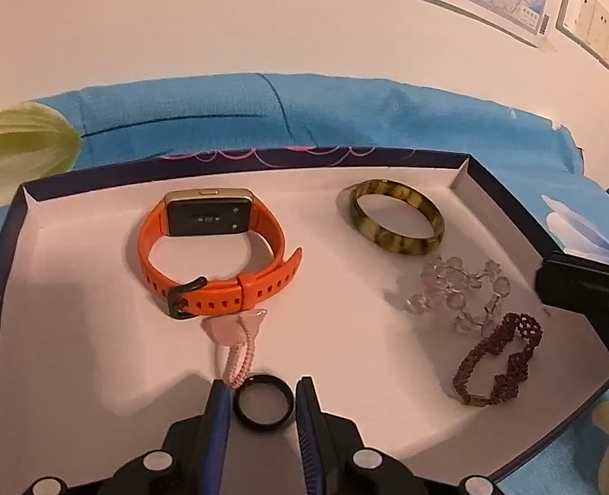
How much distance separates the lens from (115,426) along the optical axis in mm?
105

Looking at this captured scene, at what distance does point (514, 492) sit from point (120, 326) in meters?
0.18

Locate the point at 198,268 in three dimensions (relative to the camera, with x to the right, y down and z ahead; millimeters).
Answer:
(-48, 9, 164)

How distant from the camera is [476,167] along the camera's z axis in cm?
25.3

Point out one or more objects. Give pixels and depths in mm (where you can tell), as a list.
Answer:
- clear bead bracelet (457, 293)
- black ring (262, 398)
- pink charm (237, 332): 139 mm
- orange watch (213, 254): 173 mm
- mottled bangle (396, 216)
- tray (65, 329): 127 mm

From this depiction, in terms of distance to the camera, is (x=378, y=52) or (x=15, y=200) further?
(x=378, y=52)

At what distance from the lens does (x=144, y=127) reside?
232mm

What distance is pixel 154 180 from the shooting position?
18.3cm

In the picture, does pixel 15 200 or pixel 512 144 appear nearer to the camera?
pixel 15 200

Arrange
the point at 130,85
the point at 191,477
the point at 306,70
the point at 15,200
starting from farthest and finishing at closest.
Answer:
the point at 306,70 → the point at 130,85 → the point at 15,200 → the point at 191,477

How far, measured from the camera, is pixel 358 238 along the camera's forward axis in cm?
20.2

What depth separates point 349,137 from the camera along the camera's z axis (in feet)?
0.99

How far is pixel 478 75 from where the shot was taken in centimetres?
35.0

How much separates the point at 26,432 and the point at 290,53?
294 millimetres

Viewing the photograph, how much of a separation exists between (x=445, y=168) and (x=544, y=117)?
0.34 metres

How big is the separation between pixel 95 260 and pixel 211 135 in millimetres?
134

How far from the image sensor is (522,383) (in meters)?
0.15

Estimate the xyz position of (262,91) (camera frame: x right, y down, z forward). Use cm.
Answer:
(-2.8, -11.8, 25.9)
